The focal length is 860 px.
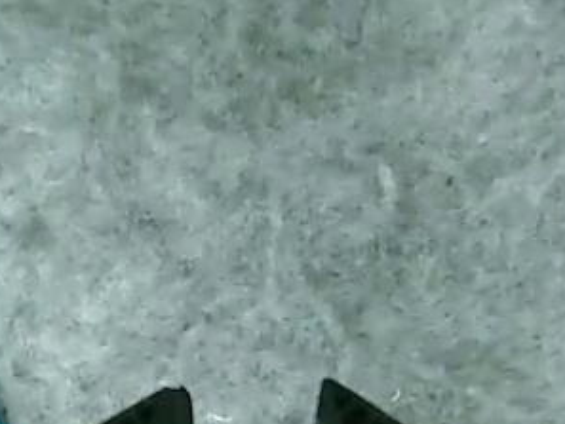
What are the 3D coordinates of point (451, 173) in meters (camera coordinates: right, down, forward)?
(0.033, -0.007, 0.168)

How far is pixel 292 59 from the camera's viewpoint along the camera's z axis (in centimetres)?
15.6

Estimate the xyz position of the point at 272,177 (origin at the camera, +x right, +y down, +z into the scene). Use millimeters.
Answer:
(-2, -7, 165)

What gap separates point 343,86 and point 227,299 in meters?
0.049

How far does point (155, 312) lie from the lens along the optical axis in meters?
0.175

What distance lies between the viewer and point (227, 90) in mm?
157

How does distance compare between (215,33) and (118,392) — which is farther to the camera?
(118,392)

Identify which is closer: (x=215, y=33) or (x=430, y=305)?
(x=215, y=33)

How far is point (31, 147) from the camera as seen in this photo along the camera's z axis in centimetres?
15.8

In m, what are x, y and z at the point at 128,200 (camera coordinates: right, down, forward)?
(-0.030, -0.002, 0.164)

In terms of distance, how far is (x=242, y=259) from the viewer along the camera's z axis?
171mm

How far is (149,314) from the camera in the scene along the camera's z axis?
175mm

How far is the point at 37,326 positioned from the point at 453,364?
0.293 ft

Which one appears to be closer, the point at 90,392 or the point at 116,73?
the point at 116,73

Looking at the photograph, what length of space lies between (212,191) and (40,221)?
0.034 metres

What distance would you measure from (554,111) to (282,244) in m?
0.057

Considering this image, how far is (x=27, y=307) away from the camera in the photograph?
0.172 m

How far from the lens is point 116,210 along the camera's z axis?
165mm

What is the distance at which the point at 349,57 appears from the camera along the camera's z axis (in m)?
0.157

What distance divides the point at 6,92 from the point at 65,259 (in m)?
0.035

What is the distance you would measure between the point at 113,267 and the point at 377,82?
62mm
